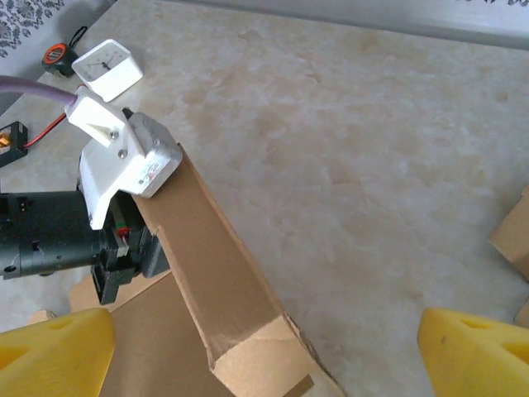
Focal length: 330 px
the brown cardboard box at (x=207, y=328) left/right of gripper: left
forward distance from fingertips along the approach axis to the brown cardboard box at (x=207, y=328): 5.4 centimeters
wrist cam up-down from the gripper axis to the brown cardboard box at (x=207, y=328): 6.0 centimeters down
